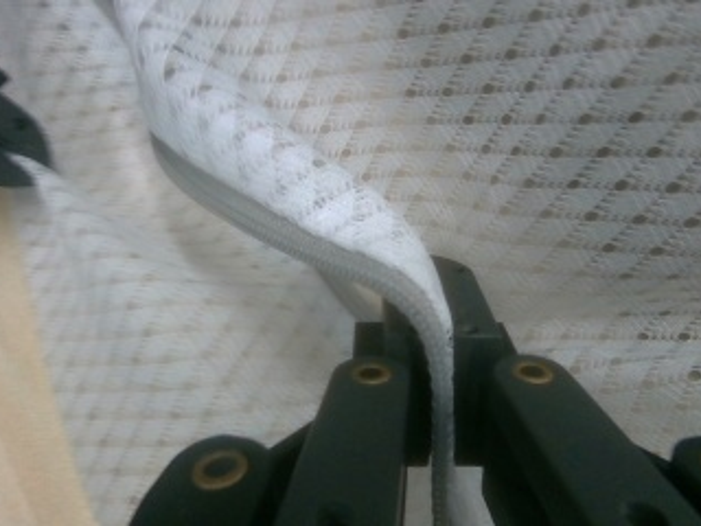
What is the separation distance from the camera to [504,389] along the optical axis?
6.5cm

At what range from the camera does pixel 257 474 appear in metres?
0.06

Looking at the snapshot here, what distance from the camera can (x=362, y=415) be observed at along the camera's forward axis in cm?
6.0

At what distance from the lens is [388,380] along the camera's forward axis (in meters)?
0.07

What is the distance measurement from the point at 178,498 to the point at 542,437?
0.138 ft

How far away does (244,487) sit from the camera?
53 mm

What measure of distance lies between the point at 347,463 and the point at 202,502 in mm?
16

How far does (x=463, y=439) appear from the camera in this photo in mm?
79

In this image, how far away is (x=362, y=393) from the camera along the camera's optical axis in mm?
65

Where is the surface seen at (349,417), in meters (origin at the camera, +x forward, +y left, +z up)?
(0.060, 0.000, -0.019)

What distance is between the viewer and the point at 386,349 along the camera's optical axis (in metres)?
0.08

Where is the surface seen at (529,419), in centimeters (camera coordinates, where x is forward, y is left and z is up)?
(5.9, -2.3, -2.0)

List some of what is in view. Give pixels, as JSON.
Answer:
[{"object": "mesh bag", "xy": [625, 165]}]

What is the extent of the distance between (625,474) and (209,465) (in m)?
0.05
